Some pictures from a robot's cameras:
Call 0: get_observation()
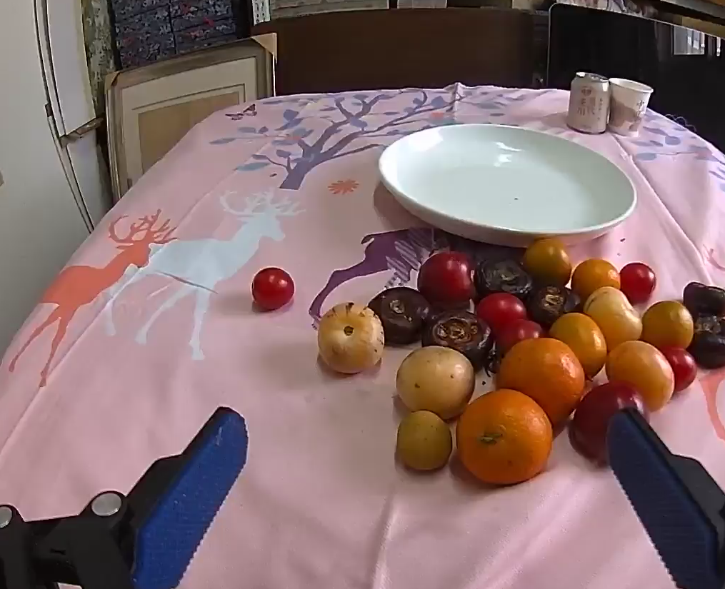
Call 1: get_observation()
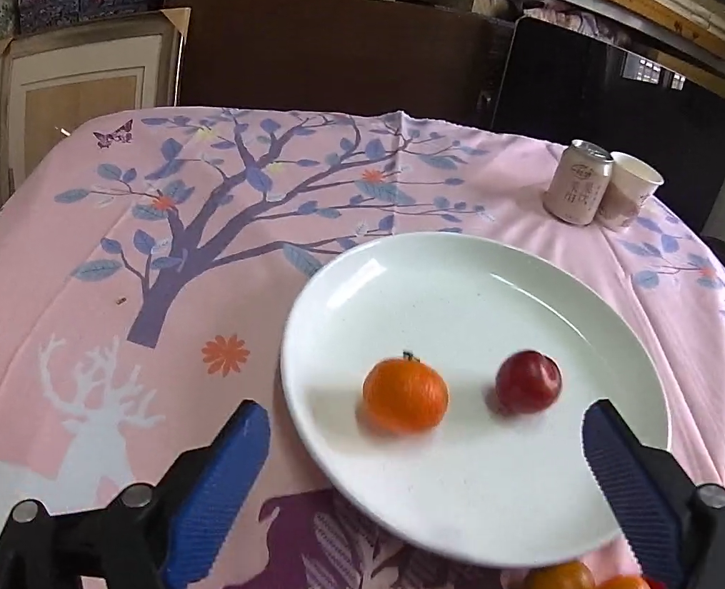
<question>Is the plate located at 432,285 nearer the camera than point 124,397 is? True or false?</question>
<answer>false</answer>
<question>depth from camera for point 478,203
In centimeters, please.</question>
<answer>47.0</answer>
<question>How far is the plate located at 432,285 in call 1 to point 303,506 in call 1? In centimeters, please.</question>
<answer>19.1</answer>
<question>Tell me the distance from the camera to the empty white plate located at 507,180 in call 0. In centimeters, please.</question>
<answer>43.8</answer>
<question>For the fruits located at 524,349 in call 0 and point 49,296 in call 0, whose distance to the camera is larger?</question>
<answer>point 49,296 in call 0</answer>
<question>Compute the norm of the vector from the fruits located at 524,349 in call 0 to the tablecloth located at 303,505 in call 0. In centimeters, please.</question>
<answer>13.5</answer>
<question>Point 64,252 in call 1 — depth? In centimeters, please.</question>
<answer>31.9</answer>
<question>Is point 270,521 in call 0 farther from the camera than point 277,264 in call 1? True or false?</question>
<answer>false</answer>
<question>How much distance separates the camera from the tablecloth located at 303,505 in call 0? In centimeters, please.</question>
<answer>19.3</answer>
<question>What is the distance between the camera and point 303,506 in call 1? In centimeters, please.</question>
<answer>21.1</answer>
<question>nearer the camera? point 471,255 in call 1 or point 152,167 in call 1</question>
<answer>point 471,255 in call 1</answer>
